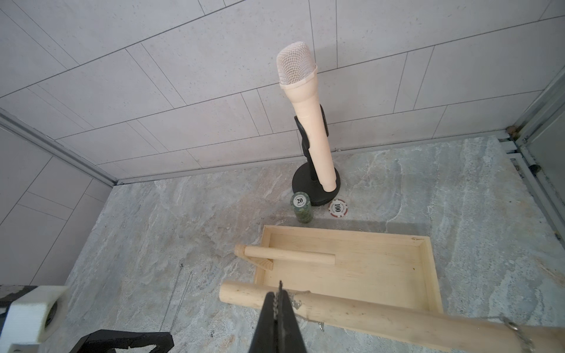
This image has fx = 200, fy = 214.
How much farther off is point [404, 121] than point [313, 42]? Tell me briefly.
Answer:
Point [404, 121] is 11.0cm farther back.
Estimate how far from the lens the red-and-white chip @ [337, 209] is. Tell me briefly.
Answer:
Maybe 43.7cm.
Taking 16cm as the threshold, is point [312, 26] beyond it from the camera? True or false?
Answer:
true
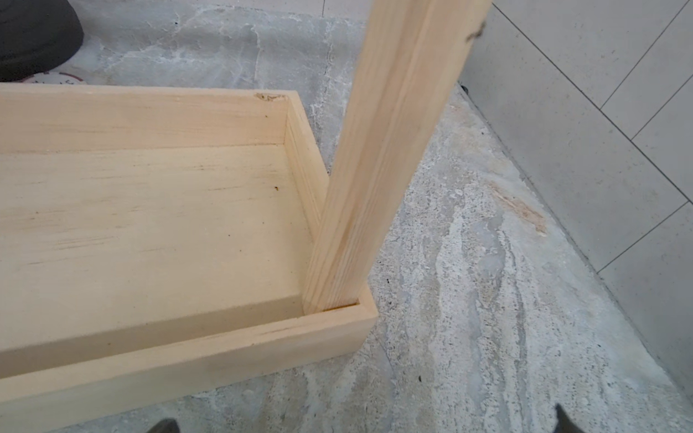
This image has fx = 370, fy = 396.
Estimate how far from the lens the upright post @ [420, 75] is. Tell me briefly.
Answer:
Maybe 8.5cm.
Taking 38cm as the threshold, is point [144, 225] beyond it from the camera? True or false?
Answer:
false
